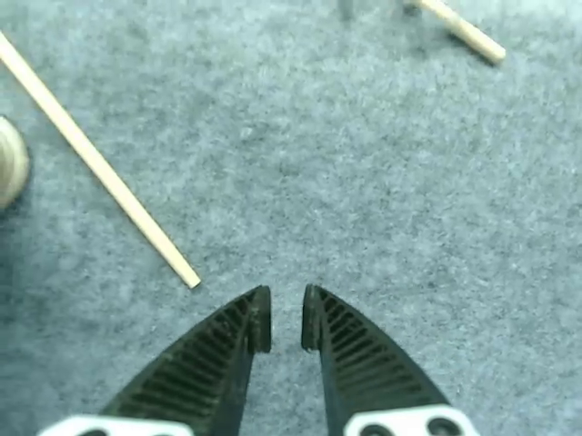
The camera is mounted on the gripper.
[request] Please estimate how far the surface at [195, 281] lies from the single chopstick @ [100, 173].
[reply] approx 50 mm
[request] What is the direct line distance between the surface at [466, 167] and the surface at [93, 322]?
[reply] Looks like 148 mm.
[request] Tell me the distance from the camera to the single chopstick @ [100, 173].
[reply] About 143 mm from the camera.
